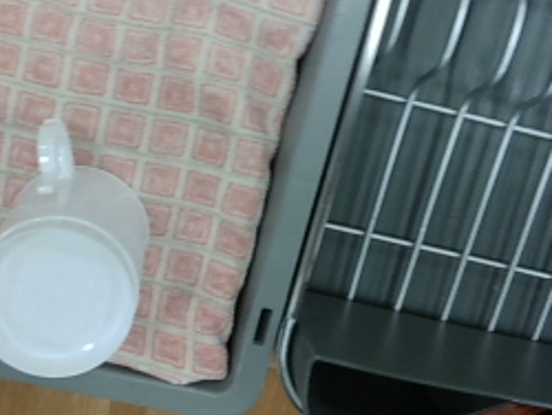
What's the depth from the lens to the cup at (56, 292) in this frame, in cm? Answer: Close to 27.6 centimeters.
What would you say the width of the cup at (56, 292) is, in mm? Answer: 60 millimeters
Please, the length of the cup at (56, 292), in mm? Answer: Best guess, 101 millimeters.
